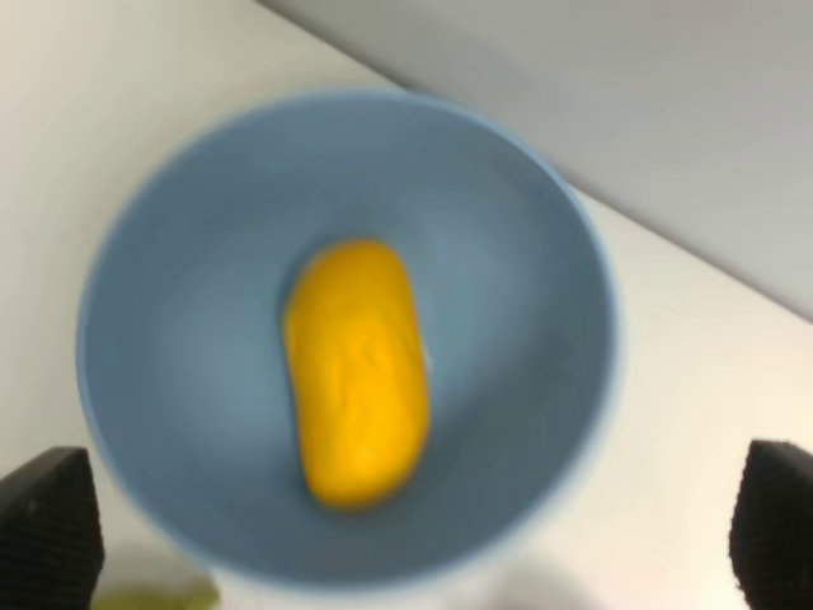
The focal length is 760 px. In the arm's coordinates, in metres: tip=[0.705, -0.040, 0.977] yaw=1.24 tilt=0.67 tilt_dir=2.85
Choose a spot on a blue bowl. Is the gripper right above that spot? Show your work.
Blue bowl: at (184, 388)
Where the gripper would land: (429, 520)
Gap right in the picture ≈ -0.106 m
Gap up in the picture ≈ 0.056 m
Picture right, in the arm's axes = (cos(yaw), sin(yaw)) = (cos(1.24), sin(1.24)) = (0.325, 0.946)
Picture up, in the arm's axes = (-sin(yaw), cos(yaw)) = (-0.946, 0.325)
Move = gap right × picture right + gap up × picture up = -0.106 × (0.325, 0.946) + 0.056 × (-0.946, 0.325) = (-0.087, -0.082) m
New position = tip + move = (0.705, -0.040) + (-0.087, -0.082) = (0.618, -0.122) m
Length of the move = √((-0.087)² + (-0.082)²) = 0.120 m
Lined up (within 0.02 m)? 0.120 ≥ 0.02, so no
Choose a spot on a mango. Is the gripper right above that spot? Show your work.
Mango: at (353, 348)
Where the gripper would land: (429, 520)
Gap right in the picture ≈ -0.031 m
Gap up in the picture ≈ 0.068 m
Picture right, in the arm's axes = (cos(yaw), sin(yaw)) = (cos(1.24), sin(1.24)) = (0.325, 0.946)
Picture up, in the arm's axes = (-sin(yaw), cos(yaw)) = (-0.946, 0.325)
Move = gap right × picture right + gap up × picture up = -0.031 × (0.325, 0.946) + 0.068 × (-0.946, 0.325) = (-0.074, -0.007) m
New position = tip + move = (0.705, -0.040) + (-0.074, -0.007) = (0.631, -0.047) m
Length of the move = √((-0.074)² + (-0.007)²) = 0.074 m
Lined up (within 0.02 m)? 0.074 ≥ 0.02, so no
